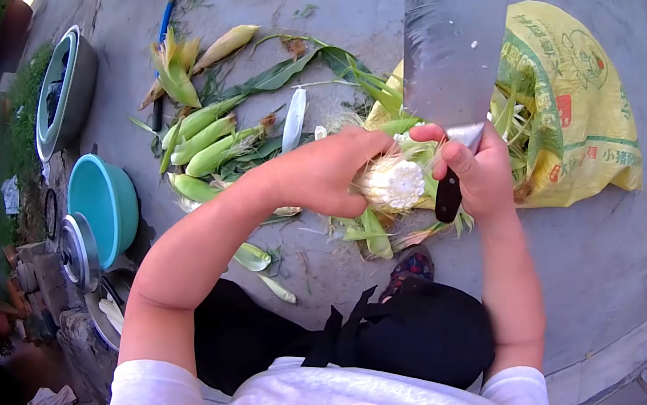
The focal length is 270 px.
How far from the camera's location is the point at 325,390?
230 mm

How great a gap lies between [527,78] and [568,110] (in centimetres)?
12.1

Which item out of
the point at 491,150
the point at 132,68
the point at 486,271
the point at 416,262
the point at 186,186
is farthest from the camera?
the point at 132,68

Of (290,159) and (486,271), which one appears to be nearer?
(290,159)

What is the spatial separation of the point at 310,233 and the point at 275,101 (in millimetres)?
332

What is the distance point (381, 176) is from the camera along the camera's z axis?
0.23 meters

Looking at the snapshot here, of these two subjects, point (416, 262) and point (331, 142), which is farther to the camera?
point (416, 262)

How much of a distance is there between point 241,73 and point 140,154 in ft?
1.42

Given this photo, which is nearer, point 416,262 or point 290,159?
point 290,159

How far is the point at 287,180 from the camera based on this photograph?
24.1 centimetres

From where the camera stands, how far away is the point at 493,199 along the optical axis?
0.710ft

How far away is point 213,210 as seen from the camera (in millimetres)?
243

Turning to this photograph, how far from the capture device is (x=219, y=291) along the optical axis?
50.0cm

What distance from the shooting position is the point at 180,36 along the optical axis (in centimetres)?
65.6

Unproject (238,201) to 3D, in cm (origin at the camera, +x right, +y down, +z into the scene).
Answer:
(-7.7, -0.2, 23.8)

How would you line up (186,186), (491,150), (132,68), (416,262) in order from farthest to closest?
(132,68)
(186,186)
(416,262)
(491,150)

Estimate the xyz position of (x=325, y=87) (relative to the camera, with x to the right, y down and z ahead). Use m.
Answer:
(0.003, -0.271, 0.602)

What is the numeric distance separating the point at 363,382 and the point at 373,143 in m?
0.23

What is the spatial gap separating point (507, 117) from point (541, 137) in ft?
0.23

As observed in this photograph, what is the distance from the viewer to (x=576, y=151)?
14.14 inches

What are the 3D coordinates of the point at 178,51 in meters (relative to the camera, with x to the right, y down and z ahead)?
(-0.386, -0.398, 0.561)

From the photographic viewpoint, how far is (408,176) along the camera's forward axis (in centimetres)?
21.9

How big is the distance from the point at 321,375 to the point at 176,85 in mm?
708
